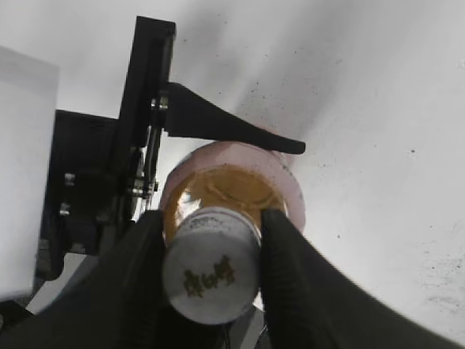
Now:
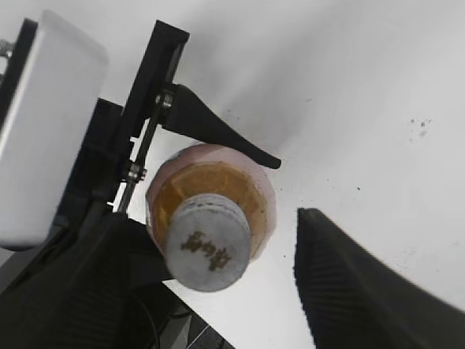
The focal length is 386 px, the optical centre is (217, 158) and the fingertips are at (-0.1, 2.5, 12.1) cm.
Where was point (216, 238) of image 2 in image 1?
[213, 264]
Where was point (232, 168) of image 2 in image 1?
[239, 170]
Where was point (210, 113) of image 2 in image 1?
[212, 108]
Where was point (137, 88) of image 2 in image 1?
[128, 95]
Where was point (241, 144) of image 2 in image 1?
[254, 135]
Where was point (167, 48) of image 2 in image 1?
[155, 44]
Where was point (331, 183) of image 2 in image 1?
[381, 149]
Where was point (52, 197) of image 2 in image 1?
[28, 247]
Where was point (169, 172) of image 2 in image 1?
[174, 184]
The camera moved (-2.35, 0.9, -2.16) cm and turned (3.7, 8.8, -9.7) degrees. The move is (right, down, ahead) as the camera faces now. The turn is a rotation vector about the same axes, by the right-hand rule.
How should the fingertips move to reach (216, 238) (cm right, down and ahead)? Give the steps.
Same point in image 1: (213, 264)
Lens distortion: small
Without the rotation = (213, 264) rotated by (-3.7, -8.8, 9.7) degrees = (132, 286)
Shift in x = 132 - 216 = -84 px
Pixels from centre = 132 - 217 = -85 px
Depth = (focal length · move right - pixels from centre · move ahead) / shift = (386 · (-2.35) - (-85) · (-2.16)) / (-84) = (-907.1 - 183.6) / (-84) = -1090.7 / (-84) = 13.0 cm
Right of the camera = (x - centre x) · depth / focal length = (216 - 217) · 13.0 / 386 = 0.0 cm
Down from the camera = (y - centre y) · depth / focal length = (238 - 158) · 13.0 / 386 = 2.7 cm
From the fingertips = (right, down, depth) - fingertips = (0.0, 2.7, 13.0) - (-0.1, 2.5, 12.1) = (0.1, 0.2, 0.9) cm
If I closed now, would that point be between the fingertips? maybe
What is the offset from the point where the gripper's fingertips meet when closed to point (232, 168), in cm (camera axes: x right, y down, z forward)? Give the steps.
Same point in image 1: (239, 170)
Lens distortion: small
Without the rotation = (239, 170) rotated by (-3.7, -8.8, 9.7) degrees = (175, 194)
Shift in x = 175 - 232 = -57 px
Pixels from centre = 175 - 217 = -42 px
Depth = (focal length · move right - pixels from centre · move ahead) / shift = (386 · (-2.35) - (-42) · (-2.16)) / (-57) = (-907.1 - 90.72) / (-57) = -997.82 / (-57) = 17.5 cm
Right of the camera = (x - centre x) · depth / focal length = (232 - 217) · 17.5 / 386 = 0.7 cm
Down from the camera = (y - centre y) · depth / focal length = (168 - 158) · 17.5 / 386 = 0.5 cm
From the fingertips = (right, down, depth) - fingertips = (0.7, 0.5, 17.5) - (-0.1, 2.5, 12.1) = (0.8, -2.0, 5.4) cm
If I closed now, would that point be between the fingertips? no
